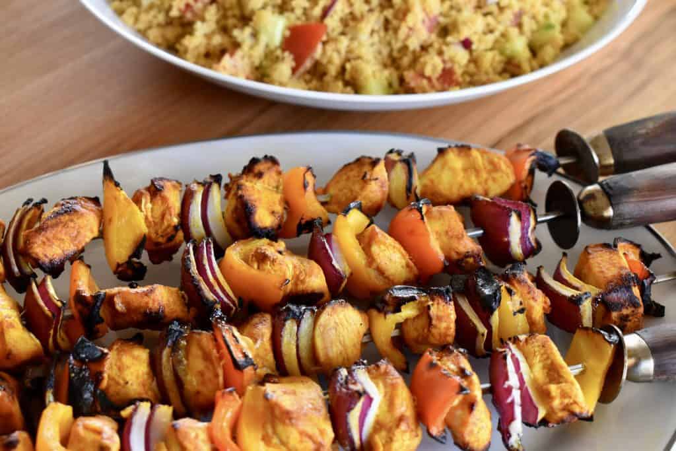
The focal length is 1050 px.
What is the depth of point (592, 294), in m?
0.475
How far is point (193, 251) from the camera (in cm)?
45.2
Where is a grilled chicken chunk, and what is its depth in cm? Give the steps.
Position in the image: (143, 307)
Opposite edges: (100, 307), (192, 310)
Size in pixels = sqrt((192 - 100)**2 + (310 - 307)**2) = 92 px
Real size ~ 3.8 cm
Distance from the camera = focal length * real size / size in pixels = 1050 * 3.8 / 92 = 43.4 cm
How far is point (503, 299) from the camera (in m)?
0.462
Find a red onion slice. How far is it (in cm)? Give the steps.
Position in the image: (214, 215)
Opposite edges: (208, 176), (220, 255)
Size in pixels = sqrt((220 - 208)**2 + (255 - 176)**2) = 80 px
Real size ~ 3.7 cm
Distance from the camera = focal length * real size / size in pixels = 1050 * 3.7 / 80 = 48.6 cm
